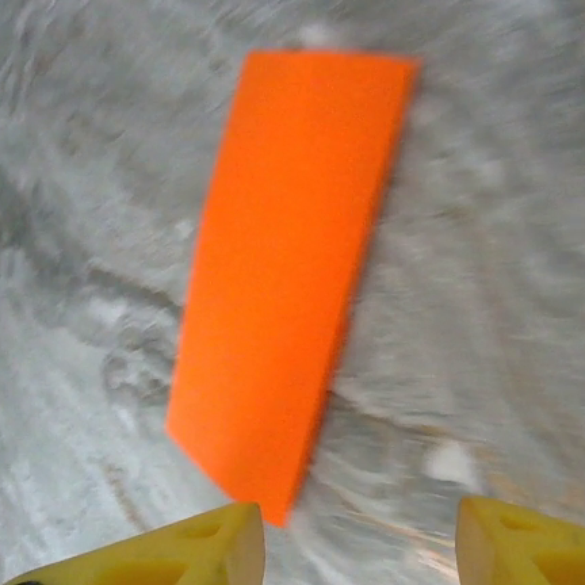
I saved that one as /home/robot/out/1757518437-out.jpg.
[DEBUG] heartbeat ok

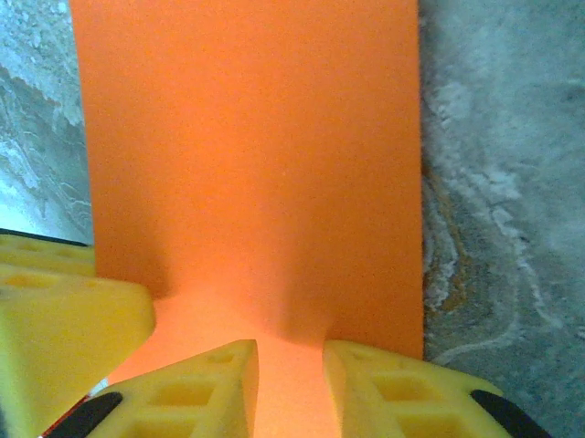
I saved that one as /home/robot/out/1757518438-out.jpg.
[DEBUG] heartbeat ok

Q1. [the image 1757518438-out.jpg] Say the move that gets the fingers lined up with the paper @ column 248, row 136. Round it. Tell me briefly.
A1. Approximately 1 centimetre left and 5 centimetres up.

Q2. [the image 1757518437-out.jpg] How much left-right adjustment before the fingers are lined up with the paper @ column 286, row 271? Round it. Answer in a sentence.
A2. It comes to 3 centimetres left.

